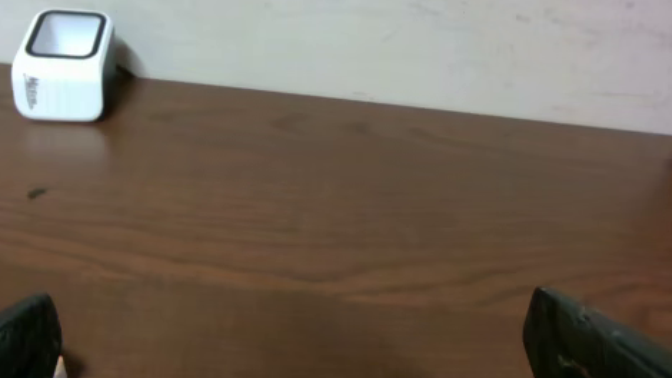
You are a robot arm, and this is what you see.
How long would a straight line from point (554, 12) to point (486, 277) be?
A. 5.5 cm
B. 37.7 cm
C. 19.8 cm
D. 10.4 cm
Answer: B
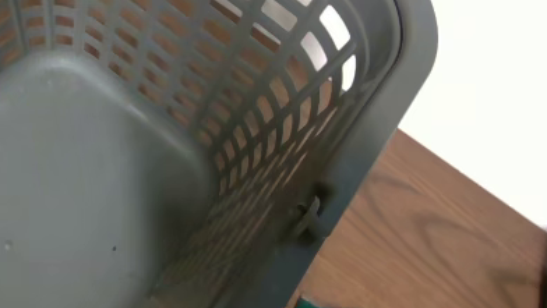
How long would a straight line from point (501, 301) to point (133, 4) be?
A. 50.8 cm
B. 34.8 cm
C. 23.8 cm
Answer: A
